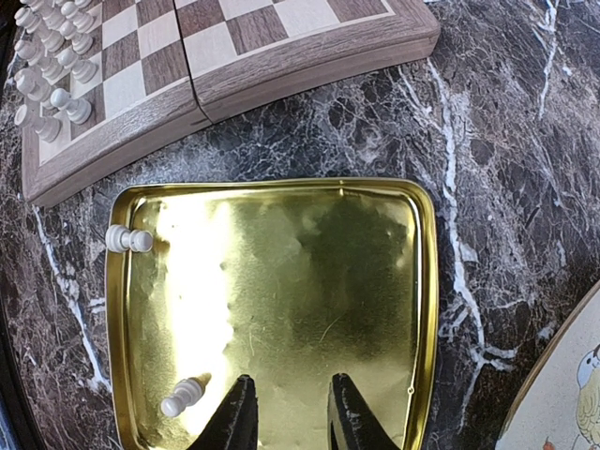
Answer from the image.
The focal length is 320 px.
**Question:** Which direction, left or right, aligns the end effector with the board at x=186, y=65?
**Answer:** left

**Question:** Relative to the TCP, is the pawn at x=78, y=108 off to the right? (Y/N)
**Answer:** N

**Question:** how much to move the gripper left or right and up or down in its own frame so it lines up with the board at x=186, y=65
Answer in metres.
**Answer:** 0.060 metres left / 0.100 metres up

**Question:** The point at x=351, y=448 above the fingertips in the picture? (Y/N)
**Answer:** N

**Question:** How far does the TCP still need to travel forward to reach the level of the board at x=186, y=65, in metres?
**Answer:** 0.120 metres

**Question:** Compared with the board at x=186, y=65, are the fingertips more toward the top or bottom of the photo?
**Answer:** bottom

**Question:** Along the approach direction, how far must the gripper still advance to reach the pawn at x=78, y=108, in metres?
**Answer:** 0.108 metres

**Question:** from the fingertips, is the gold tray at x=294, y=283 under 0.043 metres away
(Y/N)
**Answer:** N

